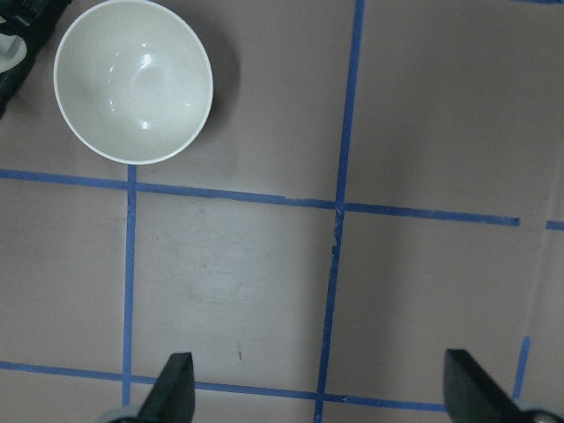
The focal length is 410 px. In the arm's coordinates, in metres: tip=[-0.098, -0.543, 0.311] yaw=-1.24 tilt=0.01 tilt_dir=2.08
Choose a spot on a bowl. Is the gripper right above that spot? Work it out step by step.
Bowl: pixel (134, 83)
Spot straight below the gripper: (299, 231)
Error right in the image ≈ -0.179 m
Error up in the image ≈ 0.168 m
Image right, in the arm's axes = (cos(yaw), sin(yaw)) = (cos(-1.24), sin(-1.24)) = (0.325, -0.946)
Image up, in the arm's axes = (-sin(yaw), cos(yaw)) = (0.946, 0.325)
Move = error right · image right + error up · image up = -0.179 · (0.325, -0.946) + 0.168 · (0.946, 0.325) = (0.101, 0.224) m
New position = tip + move = (-0.098, -0.543) + (0.101, 0.224) = (0.003, -0.319) m
Distance to move = √(0.101² + 0.224²) = 0.246 m
Lined up (within 0.02 m)? 0.246 ≥ 0.02, so no
